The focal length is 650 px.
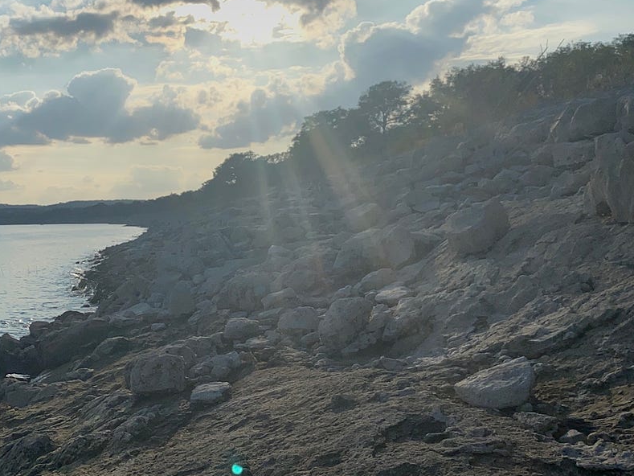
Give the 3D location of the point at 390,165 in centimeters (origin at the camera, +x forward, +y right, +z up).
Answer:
(3081, 329, 340)

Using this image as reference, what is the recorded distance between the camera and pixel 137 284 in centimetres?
2473

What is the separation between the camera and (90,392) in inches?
414

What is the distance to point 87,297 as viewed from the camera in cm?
3162

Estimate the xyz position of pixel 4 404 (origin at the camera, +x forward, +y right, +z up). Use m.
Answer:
(11.76, -5.87, -3.14)

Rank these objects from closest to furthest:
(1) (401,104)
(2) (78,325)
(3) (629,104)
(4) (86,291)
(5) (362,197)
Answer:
(3) (629,104)
(2) (78,325)
(5) (362,197)
(4) (86,291)
(1) (401,104)

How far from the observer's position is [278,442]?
6.32 m

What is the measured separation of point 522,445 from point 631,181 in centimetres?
484

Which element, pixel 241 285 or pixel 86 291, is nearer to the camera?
pixel 241 285

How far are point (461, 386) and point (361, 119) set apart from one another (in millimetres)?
57513

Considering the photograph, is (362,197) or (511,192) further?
(362,197)

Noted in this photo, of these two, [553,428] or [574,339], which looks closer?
[553,428]

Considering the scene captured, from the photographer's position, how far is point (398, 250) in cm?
1323

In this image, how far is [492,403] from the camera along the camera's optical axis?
6426mm

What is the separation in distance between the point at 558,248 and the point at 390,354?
9.19 ft

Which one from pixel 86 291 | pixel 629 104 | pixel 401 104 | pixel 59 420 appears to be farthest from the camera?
pixel 401 104

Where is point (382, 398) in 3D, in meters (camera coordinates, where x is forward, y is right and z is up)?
(6.73, 0.63, -1.60)

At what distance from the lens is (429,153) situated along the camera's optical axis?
86.5ft

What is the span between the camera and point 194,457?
21.4 feet

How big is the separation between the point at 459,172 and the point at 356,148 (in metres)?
37.1

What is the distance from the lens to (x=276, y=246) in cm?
1832

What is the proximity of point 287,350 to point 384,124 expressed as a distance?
5360 cm

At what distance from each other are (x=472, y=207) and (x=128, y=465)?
7.49 meters
